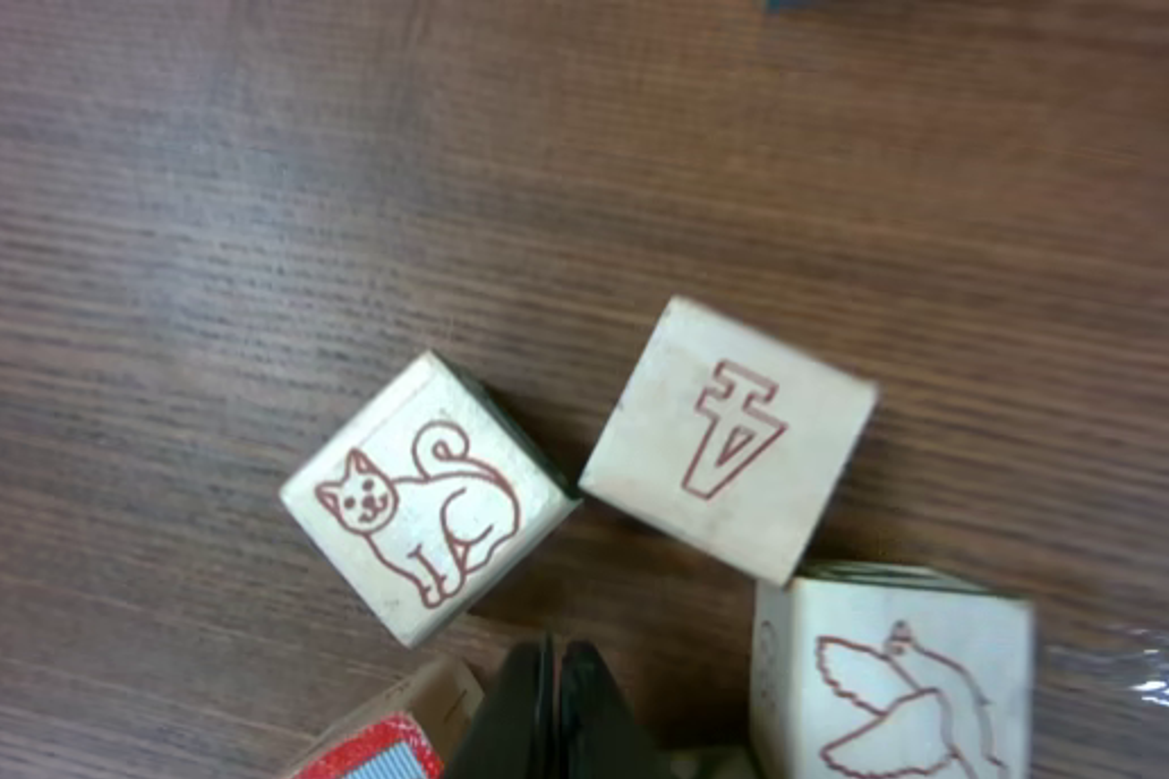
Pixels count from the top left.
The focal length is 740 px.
Q1. If x runs from the photo's left edge rightward, is the bird block at (898, 691)'s x minus the cat block at (431, 512)'s x positive?
A1. yes

Q2. Placing cropped thumbnails of the cat block at (431, 512) and the letter block at (728, 438) side by side in their original left-to-right order, which would be at the left end, the cat block at (431, 512) or the letter block at (728, 438)?
A2. the cat block

Q3. If the letter block at (728, 438) rolls and bumps the red-faced block at (347, 777), does the red-faced block at (347, 777) get pushed left or right as the camera sees it?
A3. left

Q4. With sorted(objs, key=lambda o: o.x), would the bird block at (898, 691) appear before or after a detection at the image's centre column?
A4. after

Q5. Looking from the bottom of the picture upward, is the bird block at (898, 691) seen earlier than the letter block at (728, 438)?
A5. yes

Q6. Measured horizontally, which side edge of the photo is a longer distance from the red-faced block at (347, 777): right or left?
A6. right

